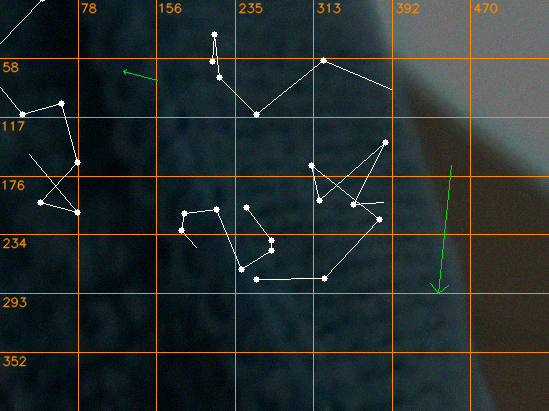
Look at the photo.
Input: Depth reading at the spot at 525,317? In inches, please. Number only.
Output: 16.0
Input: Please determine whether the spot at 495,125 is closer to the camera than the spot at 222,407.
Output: No
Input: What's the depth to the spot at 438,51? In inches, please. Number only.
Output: 15.6
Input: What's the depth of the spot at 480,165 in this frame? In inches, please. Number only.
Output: 16.2
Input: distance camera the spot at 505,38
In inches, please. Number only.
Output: 15.2
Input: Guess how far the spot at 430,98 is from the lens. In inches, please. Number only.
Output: 16.0
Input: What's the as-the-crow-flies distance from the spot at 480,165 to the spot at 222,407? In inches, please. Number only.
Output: 14.4
